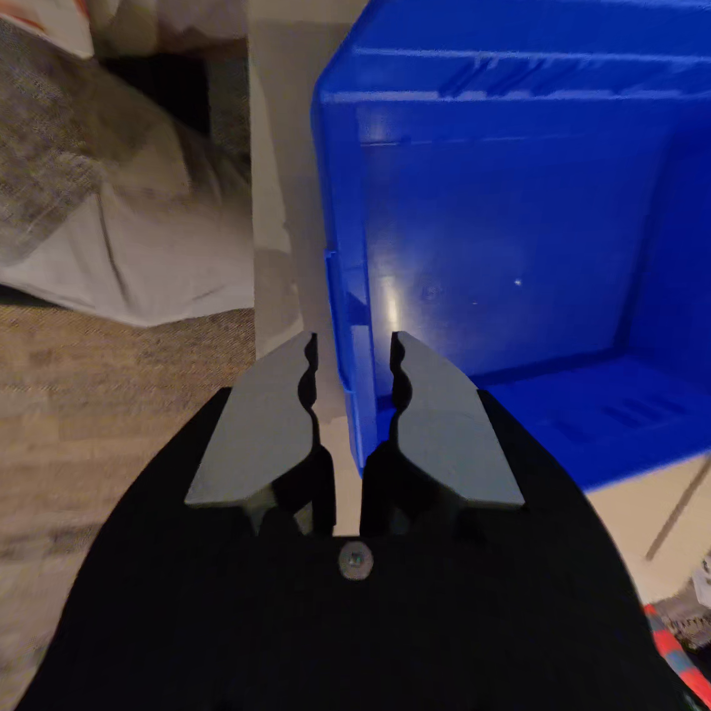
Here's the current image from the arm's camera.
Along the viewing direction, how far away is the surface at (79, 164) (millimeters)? 229 millimeters
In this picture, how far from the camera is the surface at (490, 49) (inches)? 4.1 inches
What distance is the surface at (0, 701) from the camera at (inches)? 46.2 inches
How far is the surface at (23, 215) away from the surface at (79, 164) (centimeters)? 5.7 centimeters
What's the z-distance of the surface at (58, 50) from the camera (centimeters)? 21.8 centimeters
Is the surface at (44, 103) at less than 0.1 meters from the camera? no
